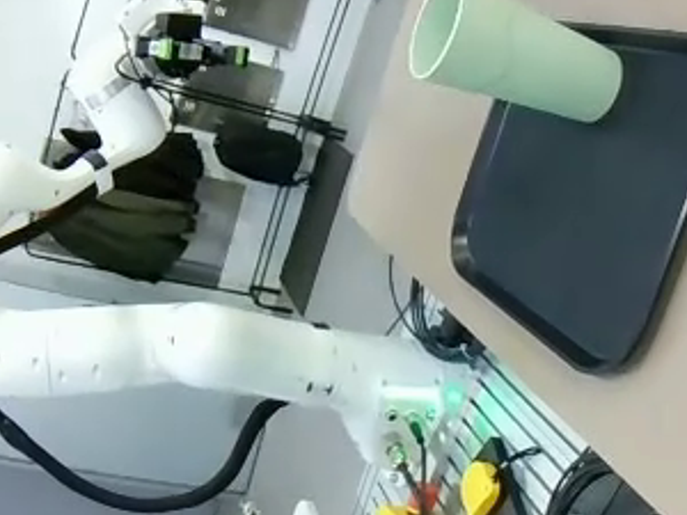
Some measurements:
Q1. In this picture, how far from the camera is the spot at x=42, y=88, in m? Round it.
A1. 4.2 metres

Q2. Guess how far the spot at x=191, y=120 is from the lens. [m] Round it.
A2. 4.3 metres

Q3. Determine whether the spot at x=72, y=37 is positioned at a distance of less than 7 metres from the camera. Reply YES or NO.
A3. YES

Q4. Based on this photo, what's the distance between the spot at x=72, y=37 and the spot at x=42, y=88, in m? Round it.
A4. 0.3 metres

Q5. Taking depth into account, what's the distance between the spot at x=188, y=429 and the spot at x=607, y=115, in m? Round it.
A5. 4.4 metres

